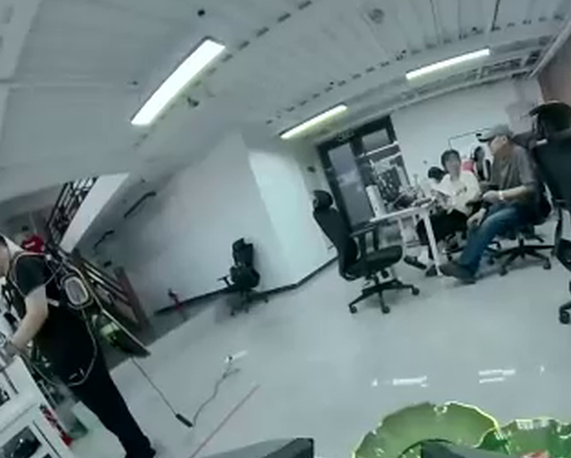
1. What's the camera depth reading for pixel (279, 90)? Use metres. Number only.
4.02
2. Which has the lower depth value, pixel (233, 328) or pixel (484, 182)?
pixel (484, 182)
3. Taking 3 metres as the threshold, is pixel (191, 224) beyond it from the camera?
yes
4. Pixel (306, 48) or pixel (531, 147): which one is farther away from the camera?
pixel (306, 48)
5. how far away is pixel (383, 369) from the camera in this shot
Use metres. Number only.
1.35
